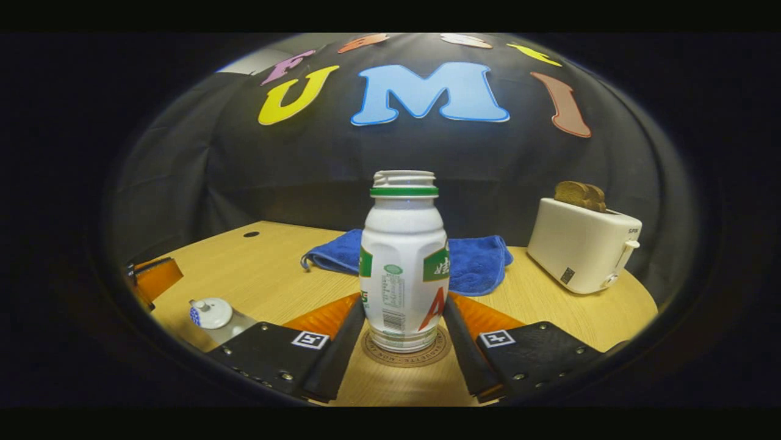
how wide the bottle near (x=405, y=251) is?
A) 56 mm B) 89 mm C) 227 mm D) 142 mm
A
Which sits in front relative to the camera, the bottle near (x=405, y=251) or the round cork coaster near (x=416, y=359)?
A) the bottle B) the round cork coaster
A
